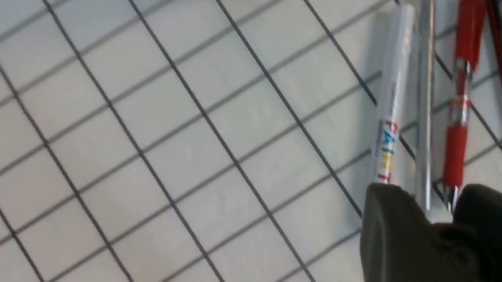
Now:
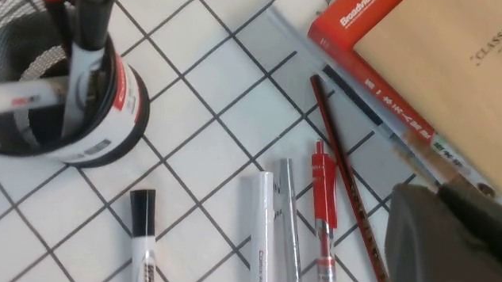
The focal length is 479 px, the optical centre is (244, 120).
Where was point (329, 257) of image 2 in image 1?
[465, 97]
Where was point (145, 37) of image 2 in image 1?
out of view
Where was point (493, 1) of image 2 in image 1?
out of view
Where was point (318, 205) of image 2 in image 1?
[461, 45]
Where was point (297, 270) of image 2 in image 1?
[430, 106]
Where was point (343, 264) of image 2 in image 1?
[476, 111]
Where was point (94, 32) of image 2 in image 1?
out of view
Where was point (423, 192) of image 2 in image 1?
on the gripper
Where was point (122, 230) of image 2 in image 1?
[248, 52]
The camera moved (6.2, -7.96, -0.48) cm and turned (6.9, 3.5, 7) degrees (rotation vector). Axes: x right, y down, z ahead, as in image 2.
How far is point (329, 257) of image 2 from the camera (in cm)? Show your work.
Same point in image 1: (465, 97)
Lens distortion: small
With the camera's turn undone = (465, 97) rotated by (-6.9, -3.5, -7) degrees = (429, 130)
Parallax in y = 130 - 257 = -127 px
Pixels from centre = 130 - 120 = 10 px
Depth = (focal length * move down - pixels from centre * move ahead) / parallax = (479 * (-7.96) - 10 * (-0.48)) / (-127) = (-3812.84 - (-4.8)) / (-127) = -3808.04 / (-127) = 30.0 cm
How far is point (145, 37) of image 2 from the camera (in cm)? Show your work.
Same point in image 1: out of view, so can't triangulate
Depth ≈ 35.0 cm
